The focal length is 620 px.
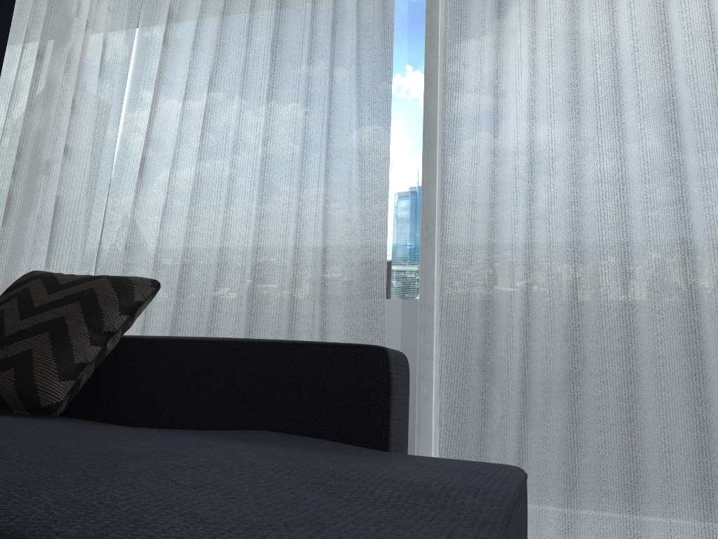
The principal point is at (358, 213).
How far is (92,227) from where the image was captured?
7.72 feet

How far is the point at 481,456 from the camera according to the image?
1.67 m

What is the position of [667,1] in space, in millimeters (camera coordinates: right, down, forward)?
(923, -634, 1851)

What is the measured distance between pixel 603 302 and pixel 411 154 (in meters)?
0.80

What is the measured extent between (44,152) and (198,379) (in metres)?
1.68

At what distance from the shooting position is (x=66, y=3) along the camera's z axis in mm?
2752

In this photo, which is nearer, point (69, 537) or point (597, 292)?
point (69, 537)

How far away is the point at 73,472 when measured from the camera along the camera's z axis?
603mm

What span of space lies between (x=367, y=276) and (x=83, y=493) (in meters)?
1.47

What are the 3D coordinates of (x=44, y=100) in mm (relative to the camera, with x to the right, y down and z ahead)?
(-1325, -478, 2609)

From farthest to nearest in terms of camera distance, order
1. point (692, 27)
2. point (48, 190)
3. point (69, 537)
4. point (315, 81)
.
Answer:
point (48, 190), point (315, 81), point (692, 27), point (69, 537)

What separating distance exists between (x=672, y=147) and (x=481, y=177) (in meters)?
0.54

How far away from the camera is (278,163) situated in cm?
219

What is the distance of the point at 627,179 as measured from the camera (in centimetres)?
177

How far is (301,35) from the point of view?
237cm

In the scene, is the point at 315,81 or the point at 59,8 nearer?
the point at 315,81

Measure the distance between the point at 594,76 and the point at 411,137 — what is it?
2.05 ft

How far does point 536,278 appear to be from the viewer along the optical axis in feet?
5.83

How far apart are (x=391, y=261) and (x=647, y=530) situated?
1028 mm

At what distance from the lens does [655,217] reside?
1.76 m

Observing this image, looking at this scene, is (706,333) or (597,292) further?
(597,292)

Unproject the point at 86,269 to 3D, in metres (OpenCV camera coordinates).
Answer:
(-1.01, 0.21, 2.30)

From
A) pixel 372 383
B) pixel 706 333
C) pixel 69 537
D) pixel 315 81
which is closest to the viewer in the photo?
pixel 69 537
